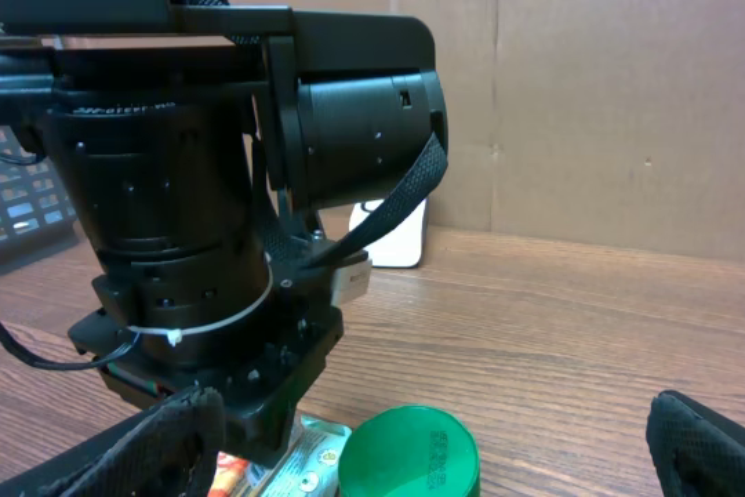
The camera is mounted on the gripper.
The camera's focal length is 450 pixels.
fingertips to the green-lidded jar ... 5.0 inches
